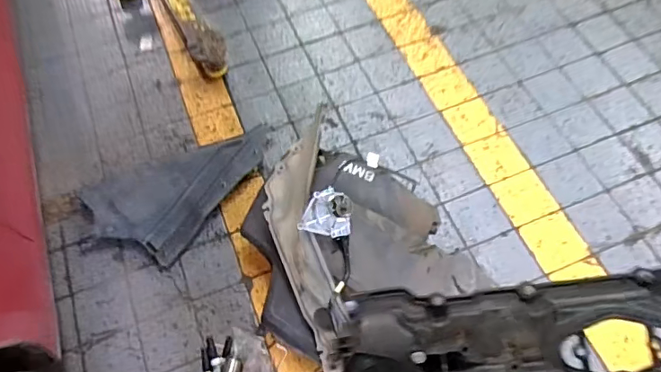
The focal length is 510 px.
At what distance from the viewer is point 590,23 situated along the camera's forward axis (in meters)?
1.668

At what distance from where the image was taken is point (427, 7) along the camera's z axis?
1.759 metres

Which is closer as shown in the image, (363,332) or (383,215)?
(363,332)

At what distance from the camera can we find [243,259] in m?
1.394

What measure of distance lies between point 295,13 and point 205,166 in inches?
26.12

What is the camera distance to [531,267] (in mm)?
1353

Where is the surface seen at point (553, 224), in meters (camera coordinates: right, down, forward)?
(0.610, 0.104, 1.388)

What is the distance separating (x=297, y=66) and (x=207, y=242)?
0.658 metres

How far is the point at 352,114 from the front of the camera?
1.591 m

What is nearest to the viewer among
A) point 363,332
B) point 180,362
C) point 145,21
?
point 363,332

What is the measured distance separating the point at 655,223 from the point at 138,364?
141.5 centimetres

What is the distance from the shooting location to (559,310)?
20.26 inches

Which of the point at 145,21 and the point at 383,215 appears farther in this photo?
the point at 145,21

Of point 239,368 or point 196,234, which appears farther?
point 196,234

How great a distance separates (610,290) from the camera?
530 mm

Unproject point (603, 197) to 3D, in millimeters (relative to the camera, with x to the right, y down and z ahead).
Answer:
(758, 31, 1407)

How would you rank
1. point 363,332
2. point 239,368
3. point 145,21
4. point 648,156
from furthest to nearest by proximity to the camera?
1. point 145,21
2. point 648,156
3. point 239,368
4. point 363,332

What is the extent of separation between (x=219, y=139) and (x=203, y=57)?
0.835 ft

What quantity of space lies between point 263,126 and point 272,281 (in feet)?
1.707

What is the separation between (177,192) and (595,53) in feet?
4.491

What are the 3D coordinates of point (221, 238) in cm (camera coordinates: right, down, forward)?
(-30.7, 14.8, 142.8)

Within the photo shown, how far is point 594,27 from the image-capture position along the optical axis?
165.8 centimetres

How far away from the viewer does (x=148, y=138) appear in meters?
1.592
